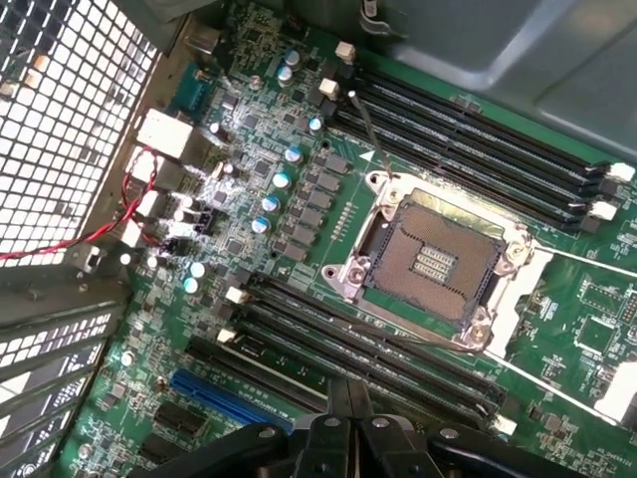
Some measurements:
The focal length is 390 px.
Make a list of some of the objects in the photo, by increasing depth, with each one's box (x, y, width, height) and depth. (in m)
- black RAM slot: [359, 70, 250, 108]; 0.201 m
- black RAM slot: [342, 104, 244, 110]; 0.201 m
- black RAM slot: [333, 115, 247, 115]; 0.203 m
- black RAM slot: [259, 301, 238, 113]; 0.204 m
- black RAM slot: [243, 312, 241, 116]; 0.205 m
- silver capacitor: [209, 121, 20, 22]; 0.208 m
- blue PCIe slot: [169, 369, 123, 63]; 0.208 m
- silver capacitor: [173, 209, 25, 15]; 0.208 m
- black RAM slot: [185, 337, 141, 76]; 0.208 m
- silver capacitor: [284, 50, 18, 22]; 0.208 m
- silver capacitor: [277, 65, 17, 23]; 0.209 m
- black RAM slot: [250, 273, 256, 130]; 0.210 m
- black RAM slot: [154, 402, 51, 35]; 0.210 m
- green motherboard: [54, 3, 583, 475]; 0.211 m
- black RAM slot: [138, 433, 48, 32]; 0.212 m

